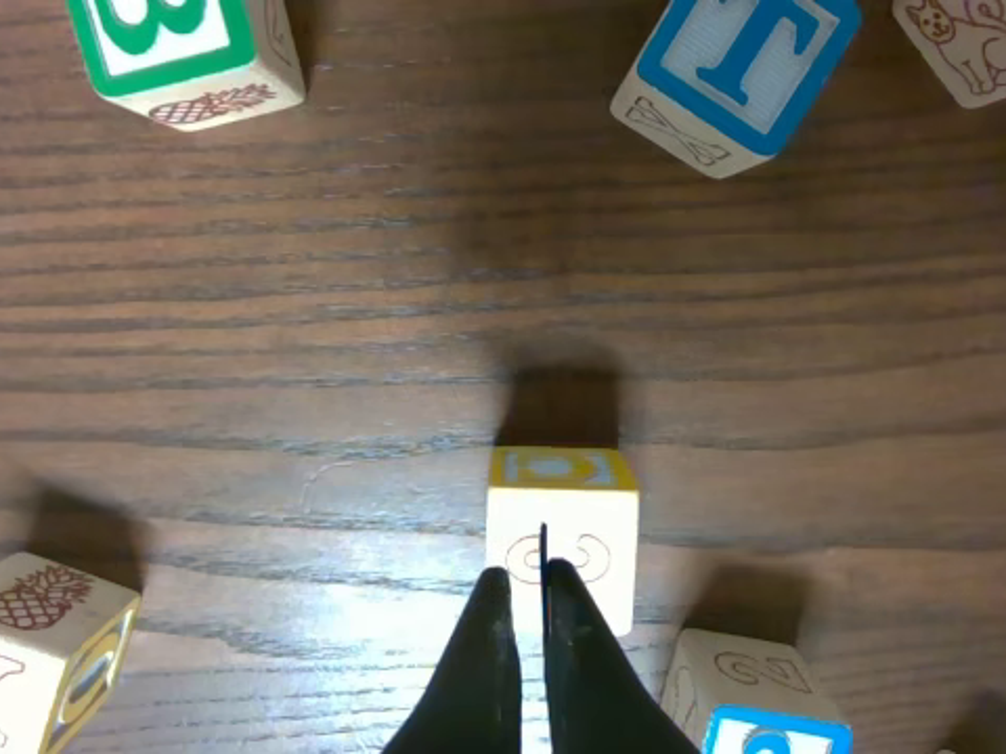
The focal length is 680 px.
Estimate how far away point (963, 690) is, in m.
0.168
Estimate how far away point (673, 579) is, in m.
0.163
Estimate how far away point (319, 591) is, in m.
0.164
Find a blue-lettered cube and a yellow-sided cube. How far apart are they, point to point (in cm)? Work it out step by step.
Blue-lettered cube: at (751, 708), depth ~ 13.7 cm
Yellow-sided cube: at (562, 522), depth ~ 13.0 cm
Difference across the image ~ 5.6 cm
Depth difference = 13.7 - 13.0 = 0.7 cm
Total distance = sqrt(difference across the image**2 + depth difference**2) = sqrt(5.6**2 + 0.7**2) = 5.6 cm
